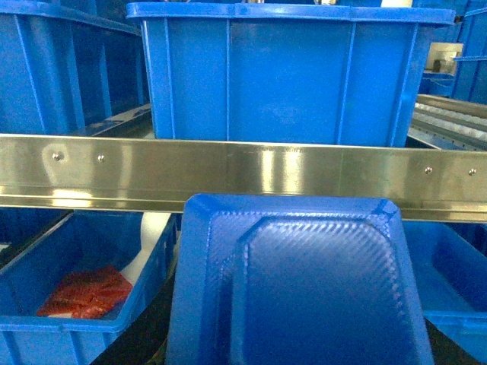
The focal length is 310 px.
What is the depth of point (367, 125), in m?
0.368
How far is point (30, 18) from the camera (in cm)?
33.7
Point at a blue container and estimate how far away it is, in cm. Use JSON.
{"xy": [264, 72], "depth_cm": 34.1}
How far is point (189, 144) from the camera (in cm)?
34.6
